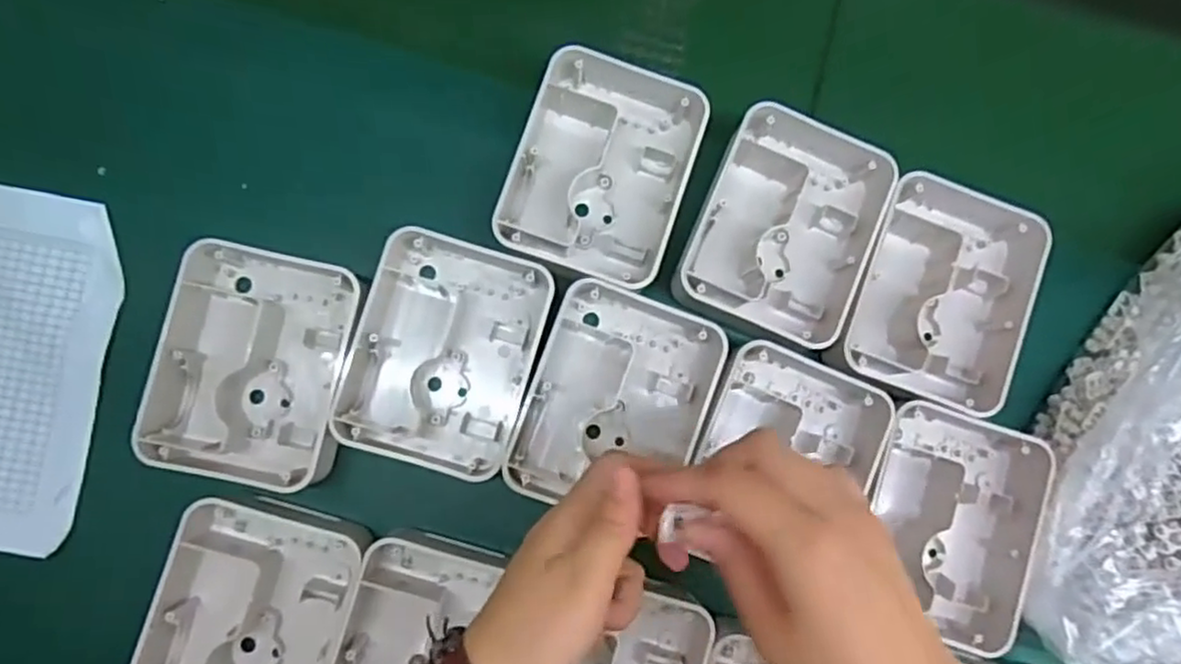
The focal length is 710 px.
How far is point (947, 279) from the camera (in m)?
0.41
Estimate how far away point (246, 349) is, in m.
0.39
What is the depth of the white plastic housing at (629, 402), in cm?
41.9
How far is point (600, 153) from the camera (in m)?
0.41
